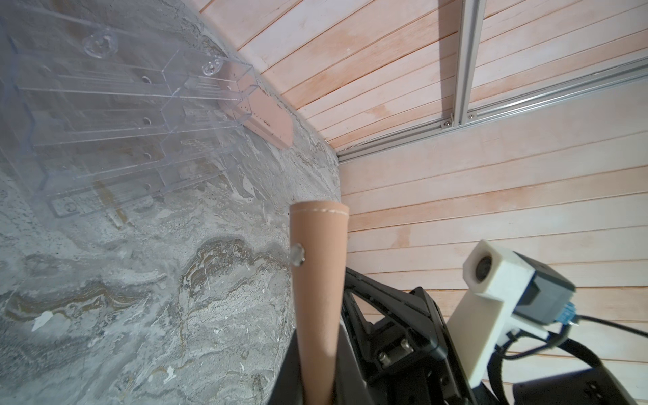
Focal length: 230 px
Quick one: depth of the silver snap at (297,255)? Answer in a sentence.
The distance from the camera to the silver snap at (297,255) is 6.5 centimeters.

Quick one: depth of point (153,326)? Answer in a sentence.
The distance from the camera to point (153,326) is 22.5 centimeters.

Quick one: depth of point (239,324)? Answer in a sentence.
The distance from the camera to point (239,324) is 31.6 centimeters.

Quick one: depth of point (318,43)? Answer in a sentence.
The distance from the camera to point (318,43) is 43.2 centimeters.

